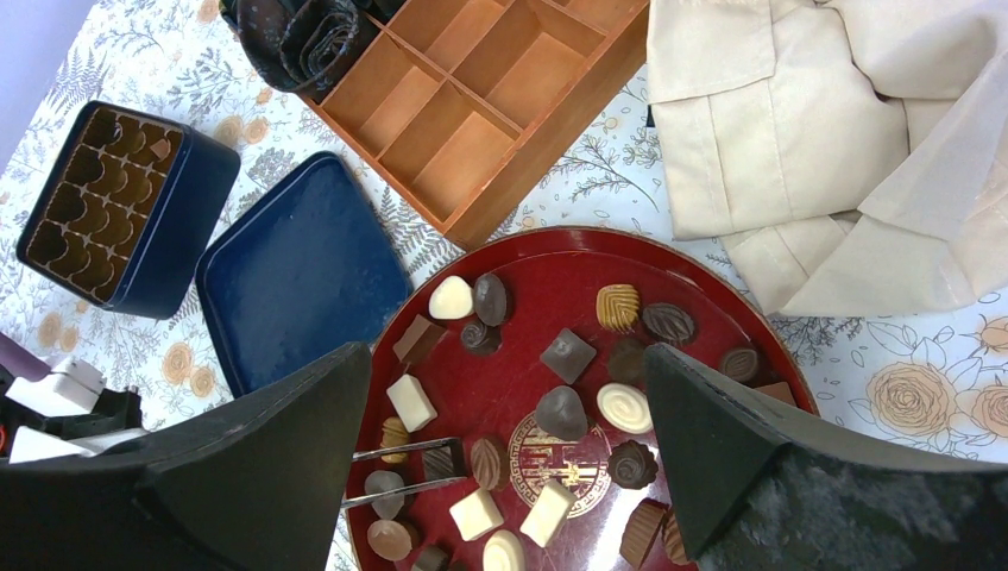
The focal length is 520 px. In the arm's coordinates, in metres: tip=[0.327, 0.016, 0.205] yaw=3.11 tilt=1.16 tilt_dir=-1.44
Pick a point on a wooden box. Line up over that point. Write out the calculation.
Wooden box: at (476, 107)
Spot straight below the gripper: (615, 393)
Gap right in the image ≈ -0.091 m
Gap up in the image ≈ 0.214 m
Image right, in the arm's axes = (cos(yaw), sin(yaw)) = (cos(3.11), sin(3.11)) = (-1.000, 0.032)
Image up, in the arm's axes = (-sin(yaw), cos(yaw)) = (-0.032, -1.000)
Move = gap right × image right + gap up × image up = -0.091 × (-1.000, 0.032) + 0.214 × (-0.032, -1.000) = (0.084, -0.217) m
New position = tip + move = (0.327, 0.016) + (0.084, -0.217) = (0.411, -0.201) m
Distance to move = √(0.084² + (-0.217)²) = 0.233 m
Lined up already (within 0.02 m)? 0.233 ≥ 0.02, so no
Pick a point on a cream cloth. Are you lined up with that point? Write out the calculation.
Cream cloth: at (810, 143)
Spot straight below the gripper: (615, 393)
Gap right in the image ≈ 0.121 m
Gap up in the image ≈ 0.132 m
Image right, in the arm's axes = (cos(yaw), sin(yaw)) = (cos(3.11), sin(3.11)) = (-1.000, 0.032)
Image up, in the arm's axes = (-sin(yaw), cos(yaw)) = (-0.032, -1.000)
Move = gap right × image right + gap up × image up = 0.121 × (-1.000, 0.032) + 0.132 × (-0.032, -1.000) = (-0.125, -0.128) m
New position = tip + move = (0.327, 0.016) + (-0.125, -0.128) = (0.202, -0.112) m
Distance to move = √((-0.125)² + (-0.128)²) = 0.179 m
Lined up (within 0.02 m)? 0.179 ≥ 0.02, so no
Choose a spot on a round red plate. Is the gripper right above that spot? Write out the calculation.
Round red plate: at (535, 274)
Spot straight below the gripper: (615, 393)
Gap right in the image ≈ -0.053 m
Gap up in the image ≈ 0.084 m
Image right, in the arm's axes = (cos(yaw), sin(yaw)) = (cos(3.11), sin(3.11)) = (-1.000, 0.032)
Image up, in the arm's axes = (-sin(yaw), cos(yaw)) = (-0.032, -1.000)
Move = gap right × image right + gap up × image up = -0.053 × (-1.000, 0.032) + 0.084 × (-0.032, -1.000) = (0.050, -0.086) m
New position = tip + move = (0.327, 0.016) + (0.050, -0.086) = (0.377, -0.070) m
Distance to move = √(0.050² + (-0.086)²) = 0.099 m
Lined up (within 0.02 m)? 0.099 ≥ 0.02, so no
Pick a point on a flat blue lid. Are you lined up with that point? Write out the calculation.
Flat blue lid: at (297, 274)
Spot straight below the gripper: (615, 393)
Gap right in the image ≈ -0.272 m
Gap up in the image ≈ 0.109 m
Image right, in the arm's axes = (cos(yaw), sin(yaw)) = (cos(3.11), sin(3.11)) = (-1.000, 0.032)
Image up, in the arm's axes = (-sin(yaw), cos(yaw)) = (-0.032, -1.000)
Move = gap right × image right + gap up × image up = -0.272 × (-1.000, 0.032) + 0.109 × (-0.032, -1.000) = (0.269, -0.118) m
New position = tip + move = (0.327, 0.016) + (0.269, -0.118) = (0.596, -0.102) m
Distance to move = √(0.269² + (-0.118)²) = 0.294 m
Lined up (within 0.02 m)? 0.294 ≥ 0.02, so no
